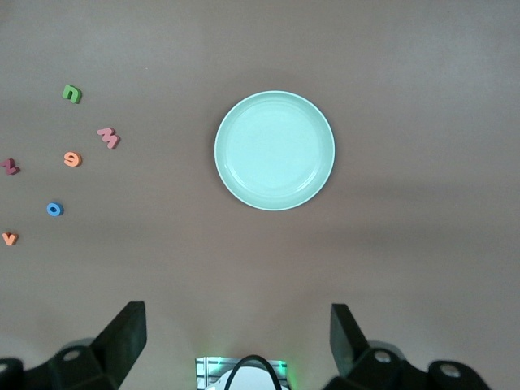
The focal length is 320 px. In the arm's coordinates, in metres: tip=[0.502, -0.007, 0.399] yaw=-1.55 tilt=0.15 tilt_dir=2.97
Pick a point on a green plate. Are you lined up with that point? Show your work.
Green plate: at (275, 150)
Where the gripper would land: (259, 171)
Gap right in the image ≈ 0.028 m
Gap up in the image ≈ 0.035 m
Image right, in the arm's axes = (cos(yaw), sin(yaw)) = (cos(-1.55), sin(-1.55)) = (0.021, -1.000)
Image up, in the arm's axes = (-sin(yaw), cos(yaw)) = (1.000, 0.021)
Move = gap right × image right + gap up × image up = 0.028 × (0.021, -1.000) + 0.035 × (1.000, 0.021) = (0.036, -0.027) m
New position = tip + move = (0.502, -0.007) + (0.036, -0.027) = (0.538, -0.034) m
Length of the move = √(0.036² + (-0.027)²) = 0.045 m
Lined up (within 0.02 m)? 0.045 ≥ 0.02, so no
